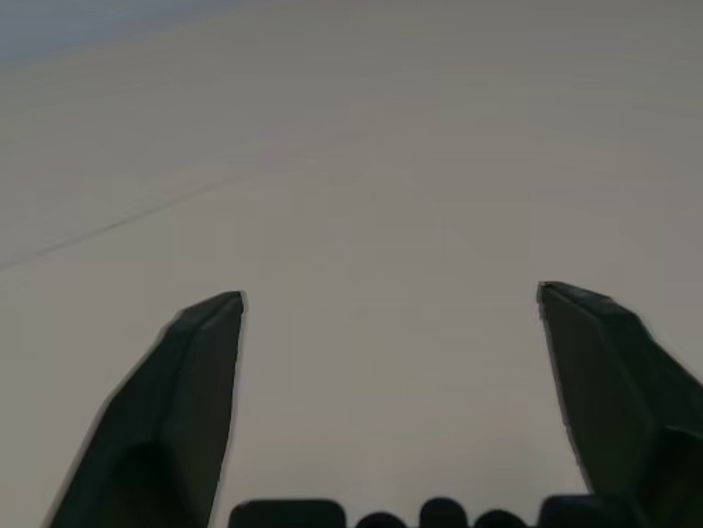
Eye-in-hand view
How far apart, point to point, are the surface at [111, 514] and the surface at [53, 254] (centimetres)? 36.5 centimetres
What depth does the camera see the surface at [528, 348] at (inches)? 10.6 inches
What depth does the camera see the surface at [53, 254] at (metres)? 0.389 metres
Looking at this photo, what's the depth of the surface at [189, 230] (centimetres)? 39.1 centimetres
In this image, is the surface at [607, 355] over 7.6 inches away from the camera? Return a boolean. false
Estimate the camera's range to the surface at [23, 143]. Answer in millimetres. 563 millimetres
